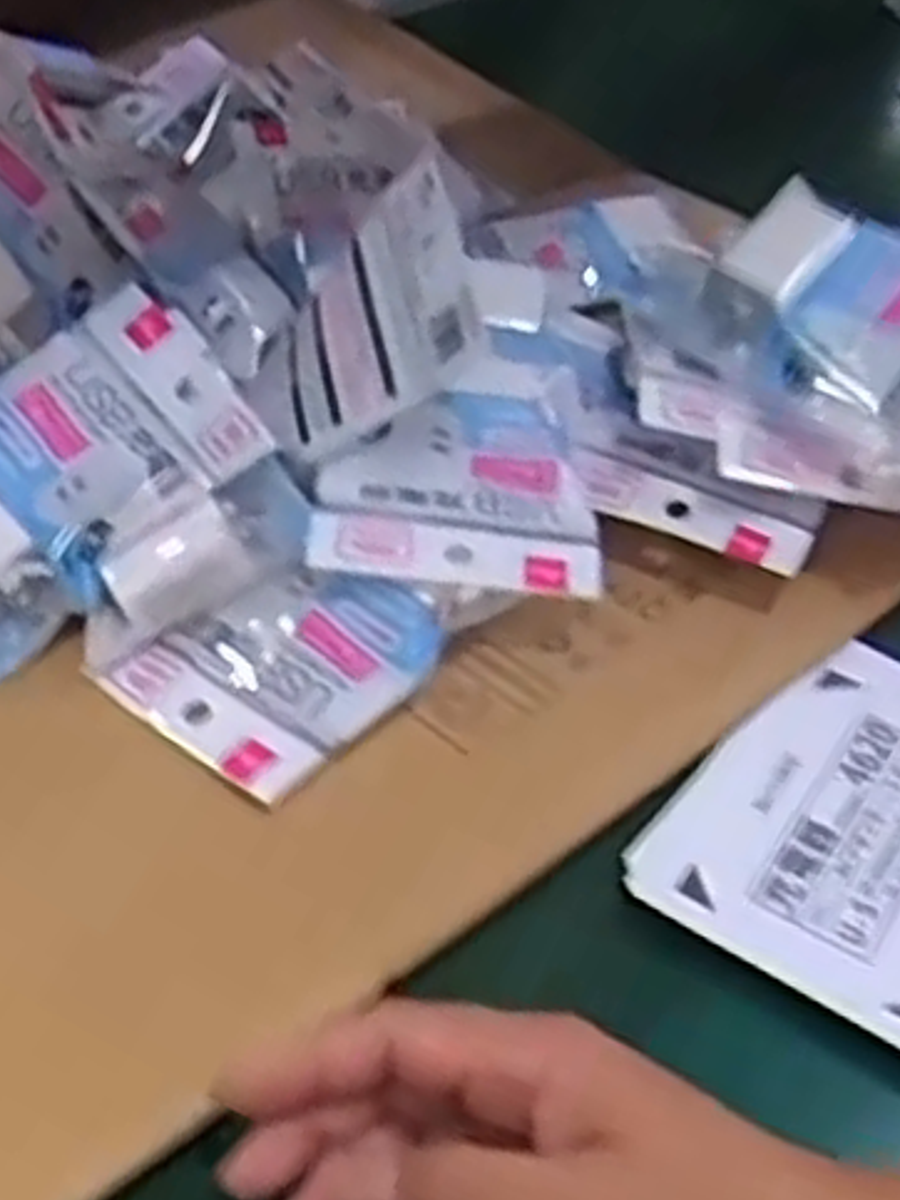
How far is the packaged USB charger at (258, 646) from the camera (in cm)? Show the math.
Edges: (142, 535), (358, 739)
Actual span ≈ 9.8 cm
Apparent span = √((358 − 142)² + (739 − 535)²) = 297 px
Focal length ≈ 1580 px
Distance from the camera = focal length × actual span / apparent span = 1580 × 9.8 / 297 = 52.1 cm
